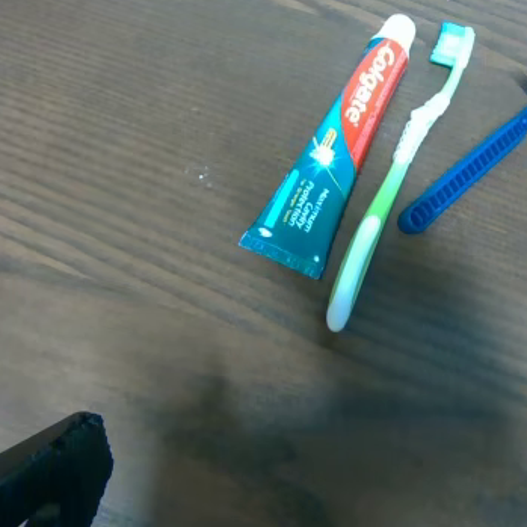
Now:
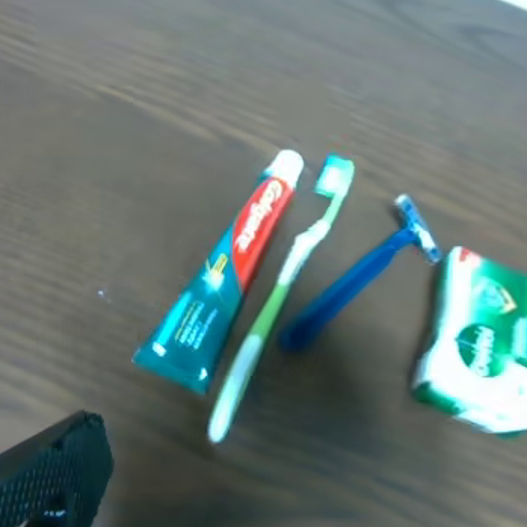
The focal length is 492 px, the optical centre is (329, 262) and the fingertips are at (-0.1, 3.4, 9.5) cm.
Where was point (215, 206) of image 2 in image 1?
[317, 83]
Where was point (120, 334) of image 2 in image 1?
[223, 217]
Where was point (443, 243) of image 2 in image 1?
out of view
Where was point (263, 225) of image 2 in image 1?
[375, 97]
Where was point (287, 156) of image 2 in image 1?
[398, 20]
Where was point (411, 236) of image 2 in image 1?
out of view
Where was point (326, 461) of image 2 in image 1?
[457, 356]
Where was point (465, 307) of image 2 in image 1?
out of view
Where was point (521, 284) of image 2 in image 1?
out of view
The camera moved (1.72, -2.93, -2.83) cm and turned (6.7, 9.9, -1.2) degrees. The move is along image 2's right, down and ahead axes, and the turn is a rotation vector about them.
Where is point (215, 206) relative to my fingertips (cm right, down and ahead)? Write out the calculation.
Same point in image 1: (317, 83)
Lens distortion: small
Without the rotation = (317, 83) rotated by (-6.7, -9.9, 1.2) degrees = (236, 142)
Parallax in y = 142 − 206 = -64 px
Pixels from centre = 142 − 262 = -120 px
Depth = (focal length × move down − pixels from centre × move ahead) ÷ parallax = (492 × (-2.93) − (-120) × (-2.83)) ÷ (-64) = (-1441.56 − 339.6) ÷ (-64) = -1781.16 ÷ (-64) = 27.8 cm
Right of the camera = (x − centre x) × depth ÷ focal length = (215 − 329) × 27.8 ÷ 492 = -6.4 cm
Down from the camera = (y − centre y) × depth ÷ focal length = (206 − 262) × 27.8 ÷ 492 = -3.2 cm
From the fingertips = (right, down, depth) − fingertips = (-6.4, -3.2, 27.8) − (-0.1, 3.4, 9.5) = (-6.3, -6.6, 18.3) cm
Between the fingers? no
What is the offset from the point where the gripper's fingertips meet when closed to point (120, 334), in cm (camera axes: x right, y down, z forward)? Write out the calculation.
Same point in image 1: (223, 217)
Lens distortion: small
Without the rotation = (223, 217) rotated by (-6.7, -9.9, 1.2) degrees = (131, 271)
Parallax in y = 271 − 334 = -63 px
Pixels from centre = 271 − 262 = 9 px
Depth = (focal length × move down − pixels from centre × move ahead) ÷ parallax = (492 × (-2.93) − 9 × (-2.83)) ÷ (-63) = (-1441.56 − (-25.47)) ÷ (-63) = -1416.09 ÷ (-63) = 22.5 cm
Right of the camera = (x − centre x) × depth ÷ focal length = (120 − 329) × 22.5 ÷ 492 = -9.6 cm
Down from the camera = (y − centre y) × depth ÷ focal length = (334 − 262) × 22.5 ÷ 492 = 3.3 cm
From the fingertips = (right, down, depth) − fingertips = (-9.6, 3.3, 22.5) − (-0.1, 3.4, 9.5) = (-9.5, -0.1, 13.0) cm
Between the fingers? no
